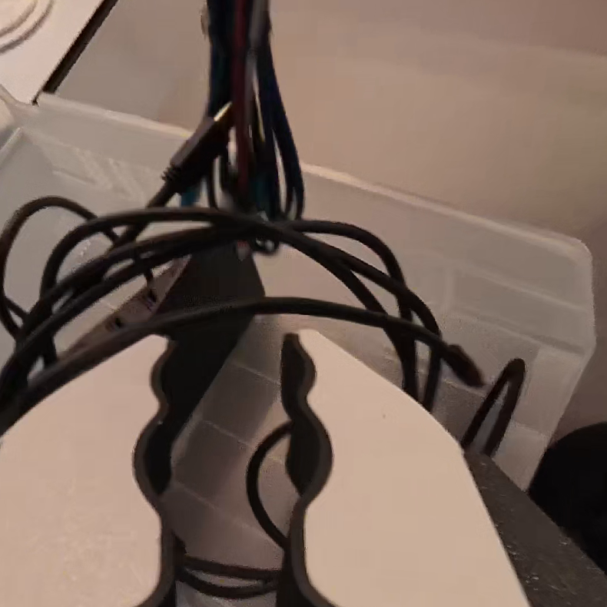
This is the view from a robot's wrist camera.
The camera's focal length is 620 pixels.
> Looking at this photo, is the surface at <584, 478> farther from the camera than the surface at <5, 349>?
no
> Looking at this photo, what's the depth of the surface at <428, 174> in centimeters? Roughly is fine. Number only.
35
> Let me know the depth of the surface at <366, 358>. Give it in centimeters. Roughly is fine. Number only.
31
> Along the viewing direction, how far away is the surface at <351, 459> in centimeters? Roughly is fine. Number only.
9
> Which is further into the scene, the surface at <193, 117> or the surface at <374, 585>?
surface at <193, 117>
